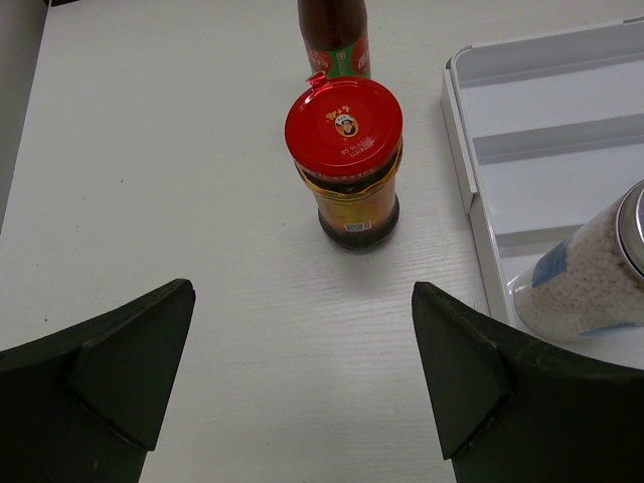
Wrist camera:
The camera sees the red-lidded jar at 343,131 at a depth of 21.4 centimeters.
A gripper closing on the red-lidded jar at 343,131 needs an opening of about 6.0 centimeters.
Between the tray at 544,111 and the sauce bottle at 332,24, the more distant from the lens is the tray.
